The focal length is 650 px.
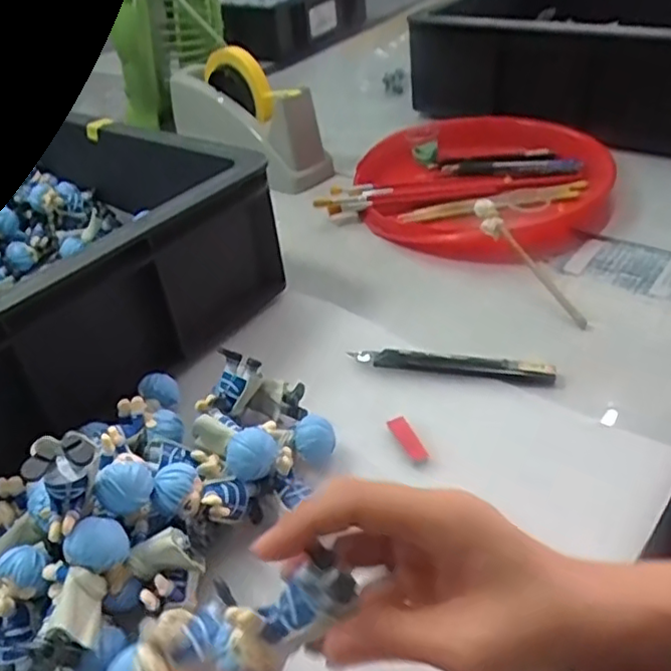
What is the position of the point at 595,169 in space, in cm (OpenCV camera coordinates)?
(25.7, -16.5, 64.2)

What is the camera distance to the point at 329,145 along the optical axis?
43.58 inches

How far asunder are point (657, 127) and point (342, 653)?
660 millimetres

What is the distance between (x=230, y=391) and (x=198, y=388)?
0.180ft

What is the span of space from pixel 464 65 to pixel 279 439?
0.650 m

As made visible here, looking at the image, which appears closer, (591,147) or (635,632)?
(635,632)

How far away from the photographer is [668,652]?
23.9 cm

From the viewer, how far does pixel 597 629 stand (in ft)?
0.742

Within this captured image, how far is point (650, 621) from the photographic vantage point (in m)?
0.232

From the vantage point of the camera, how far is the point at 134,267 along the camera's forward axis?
437 mm

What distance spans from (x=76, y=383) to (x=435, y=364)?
0.258 metres

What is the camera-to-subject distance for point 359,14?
3.977 ft

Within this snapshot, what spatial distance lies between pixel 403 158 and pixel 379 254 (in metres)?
0.191

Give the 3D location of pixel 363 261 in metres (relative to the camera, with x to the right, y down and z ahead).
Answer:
(0.026, -0.070, 0.612)

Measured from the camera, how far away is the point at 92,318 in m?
0.453

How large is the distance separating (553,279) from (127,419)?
0.343m

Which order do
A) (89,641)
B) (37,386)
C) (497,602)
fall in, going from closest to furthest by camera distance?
(497,602)
(89,641)
(37,386)

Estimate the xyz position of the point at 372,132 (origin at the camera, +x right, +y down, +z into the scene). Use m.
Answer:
(0.058, -0.320, 1.022)

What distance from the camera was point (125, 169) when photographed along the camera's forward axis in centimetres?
61.9

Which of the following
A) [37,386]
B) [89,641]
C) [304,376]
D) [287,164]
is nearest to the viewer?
[89,641]

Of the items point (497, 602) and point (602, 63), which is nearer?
point (497, 602)

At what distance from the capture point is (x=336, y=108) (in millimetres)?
1057

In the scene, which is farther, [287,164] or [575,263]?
[287,164]
